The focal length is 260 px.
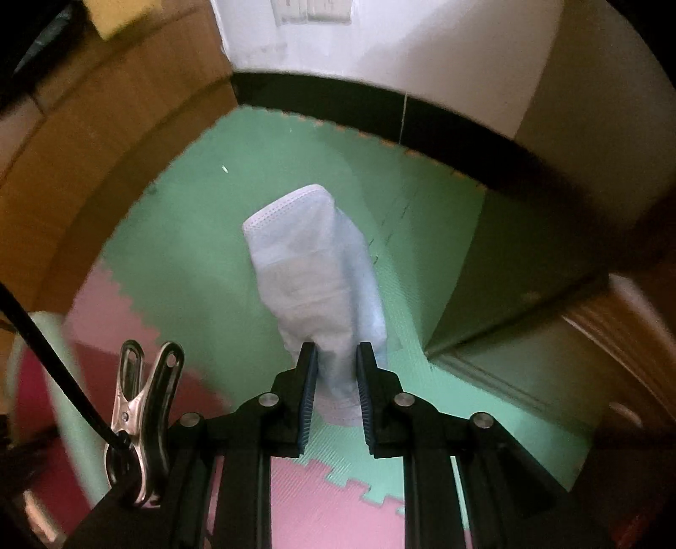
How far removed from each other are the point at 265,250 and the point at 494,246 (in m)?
0.236

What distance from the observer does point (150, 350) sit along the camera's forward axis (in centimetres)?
33.4

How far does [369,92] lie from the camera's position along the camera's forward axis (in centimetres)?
39.2

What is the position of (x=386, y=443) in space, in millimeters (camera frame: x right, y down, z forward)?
(14, 46, 63)

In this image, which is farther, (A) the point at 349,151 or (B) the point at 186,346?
(A) the point at 349,151

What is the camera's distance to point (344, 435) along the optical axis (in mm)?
290

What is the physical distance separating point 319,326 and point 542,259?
0.138 m

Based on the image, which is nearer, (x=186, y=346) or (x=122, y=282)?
(x=186, y=346)

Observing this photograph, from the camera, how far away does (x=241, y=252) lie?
1.278 feet

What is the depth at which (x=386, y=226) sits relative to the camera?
15.57 inches

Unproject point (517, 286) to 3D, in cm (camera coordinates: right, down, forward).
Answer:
(12.1, 0.2, 14.6)

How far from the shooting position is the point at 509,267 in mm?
176

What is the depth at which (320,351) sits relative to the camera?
4.79 inches

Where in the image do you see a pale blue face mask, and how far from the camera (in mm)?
[314, 275], 124 mm

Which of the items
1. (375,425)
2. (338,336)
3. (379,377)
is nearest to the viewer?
(375,425)

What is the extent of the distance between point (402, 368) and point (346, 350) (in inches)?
8.94

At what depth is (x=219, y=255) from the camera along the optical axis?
15.31 inches

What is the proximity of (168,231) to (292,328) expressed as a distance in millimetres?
437
